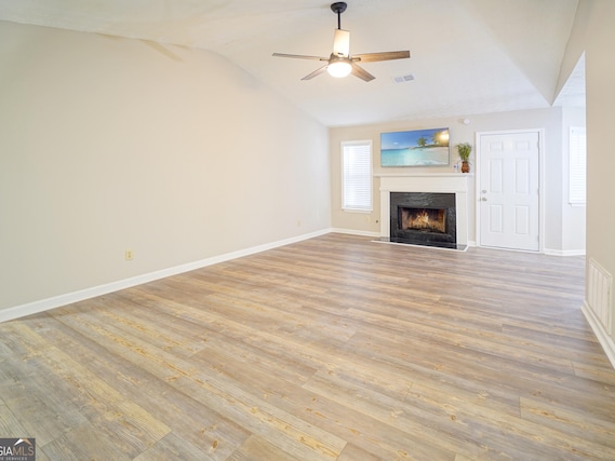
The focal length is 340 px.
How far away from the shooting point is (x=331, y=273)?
4.69 meters

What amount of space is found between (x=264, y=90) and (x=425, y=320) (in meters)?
4.87

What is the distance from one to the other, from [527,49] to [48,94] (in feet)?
17.9

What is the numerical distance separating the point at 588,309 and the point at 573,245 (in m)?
3.22

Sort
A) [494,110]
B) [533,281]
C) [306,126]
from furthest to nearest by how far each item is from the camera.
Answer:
[306,126] > [494,110] > [533,281]

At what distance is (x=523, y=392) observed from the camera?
2005mm

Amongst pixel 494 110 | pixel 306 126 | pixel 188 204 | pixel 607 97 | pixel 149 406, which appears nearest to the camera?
pixel 149 406

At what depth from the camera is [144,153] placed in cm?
435

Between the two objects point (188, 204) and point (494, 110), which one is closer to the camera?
point (188, 204)

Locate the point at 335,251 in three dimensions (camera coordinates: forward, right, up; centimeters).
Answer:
(618, 51, -37)

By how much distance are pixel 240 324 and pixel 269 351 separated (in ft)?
1.97

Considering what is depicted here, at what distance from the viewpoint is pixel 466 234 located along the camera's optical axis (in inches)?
254

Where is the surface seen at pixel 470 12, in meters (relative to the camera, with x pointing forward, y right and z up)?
(3.70, 1.79, 2.40)

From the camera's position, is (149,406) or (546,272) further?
(546,272)

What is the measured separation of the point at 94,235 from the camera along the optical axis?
3907mm

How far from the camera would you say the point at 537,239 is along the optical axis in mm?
5790

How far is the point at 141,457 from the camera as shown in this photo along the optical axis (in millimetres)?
1594

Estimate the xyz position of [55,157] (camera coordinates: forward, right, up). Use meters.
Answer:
(3.55, -2.61, 0.76)

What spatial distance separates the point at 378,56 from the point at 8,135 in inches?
147

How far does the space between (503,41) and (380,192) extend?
370 centimetres

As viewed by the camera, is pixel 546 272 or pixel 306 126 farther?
pixel 306 126

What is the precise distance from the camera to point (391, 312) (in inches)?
128

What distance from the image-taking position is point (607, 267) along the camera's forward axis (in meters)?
2.47
